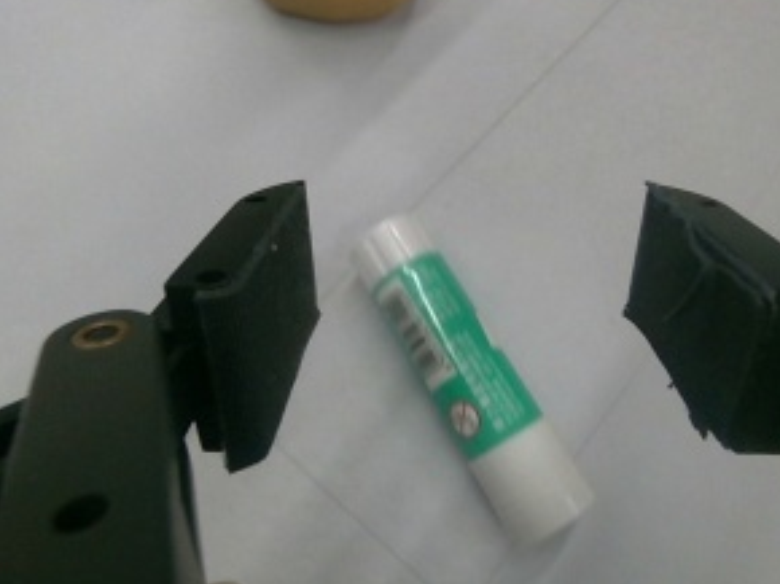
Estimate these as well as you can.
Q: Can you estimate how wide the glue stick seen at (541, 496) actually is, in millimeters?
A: about 23 mm
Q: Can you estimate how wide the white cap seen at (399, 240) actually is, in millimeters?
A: about 13 mm
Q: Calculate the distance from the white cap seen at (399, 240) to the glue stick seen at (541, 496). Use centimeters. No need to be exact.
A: about 8 cm
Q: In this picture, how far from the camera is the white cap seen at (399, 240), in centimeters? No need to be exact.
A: about 17 cm
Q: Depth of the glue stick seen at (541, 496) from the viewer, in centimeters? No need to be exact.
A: about 15 cm
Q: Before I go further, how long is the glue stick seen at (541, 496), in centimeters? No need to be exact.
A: about 10 cm
